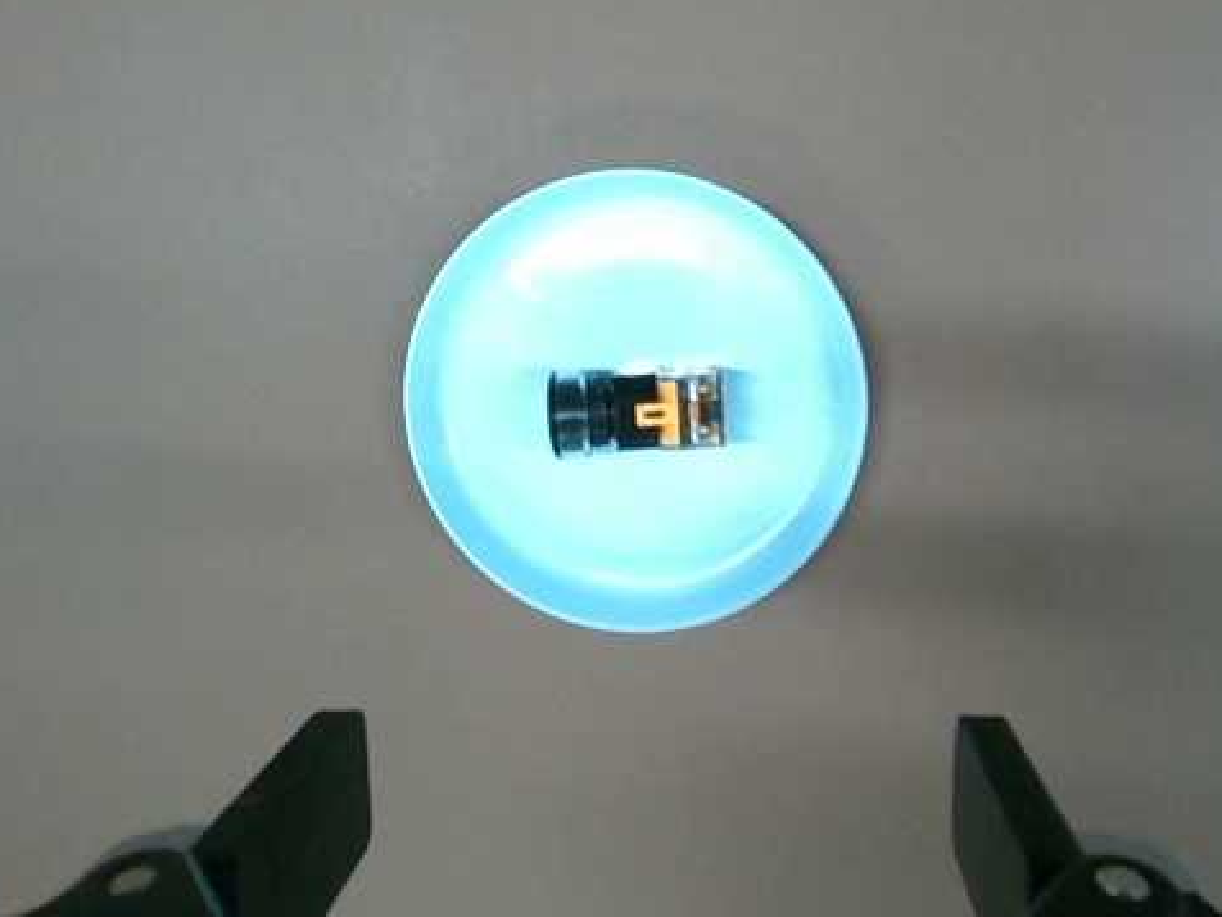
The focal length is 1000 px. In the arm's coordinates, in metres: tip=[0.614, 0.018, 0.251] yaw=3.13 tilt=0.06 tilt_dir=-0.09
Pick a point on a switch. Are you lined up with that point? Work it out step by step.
Switch: at (640, 414)
Going straight down, the gripper lands at: (738, 495)
Offset right in the image ≈ -0.034 m
Offset up in the image ≈ 0.038 m
Image right, in the arm's axes = (cos(yaw), sin(yaw)) = (cos(3.13), sin(3.13)) = (-1.000, 0.012)
Image up, in the arm's axes = (-sin(yaw), cos(yaw)) = (-0.012, -1.000)
Move = offset right × image right + offset up × image up = -0.034 × (-1.000, 0.012) + 0.038 × (-0.012, -1.000) = (0.034, -0.038) m
Target = tip + move = (0.614, 0.018) + (0.034, -0.038) = (0.648, -0.020) m
Distance to move = √(0.034² + (-0.038)²) = 0.051 m
Lined up (within 0.02 m)? 0.051 ≥ 0.02, so no
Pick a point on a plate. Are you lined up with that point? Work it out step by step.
Plate: at (481, 515)
Going straight down, the gripper lands at: (738, 495)
Offset right in the image ≈ -0.107 m
Offset up in the image ≈ -0.007 m
Image right, in the arm's axes = (cos(yaw), sin(yaw)) = (cos(3.13), sin(3.13)) = (-1.000, 0.012)
Image up, in the arm's axes = (-sin(yaw), cos(yaw)) = (-0.012, -1.000)
Move = offset right × image right + offset up × image up = -0.107 × (-1.000, 0.012) + (-0.007) × (-0.012, -1.000) = (0.107, 0.006) m
Target = tip + move = (0.614, 0.018) + (0.107, 0.006) = (0.721, 0.024) m
Distance to move = √(0.107² + 0.006²) = 0.107 m
Lined up (within 0.02 m)? 0.107 ≥ 0.02, so no
